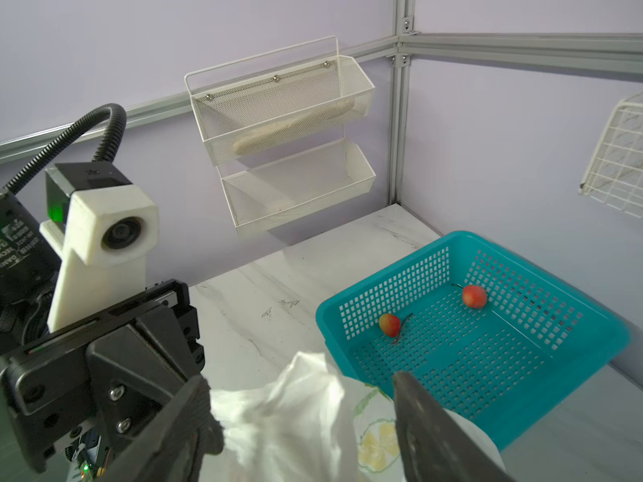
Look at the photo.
For this image, is the spot at pixel [131, 33] less than 23 cm away from the camera?
no
Does the spot at pixel [584, 284] lie beyond 20 cm of the camera?
yes
Which has the larger distance to the camera, the spot at pixel [438, 85] or the spot at pixel [14, 94]? Tell me briefly.
The spot at pixel [438, 85] sits farther back.
how about the spot at pixel [132, 216], is it farther than 8 cm from the camera
yes
Estimate depth: the spot at pixel [208, 71]. Tell me briefly.
About 50.2 cm.
So how far away from us is the spot at pixel [268, 353] in this picture? Tell me briefly.
The depth is 52.9 cm.
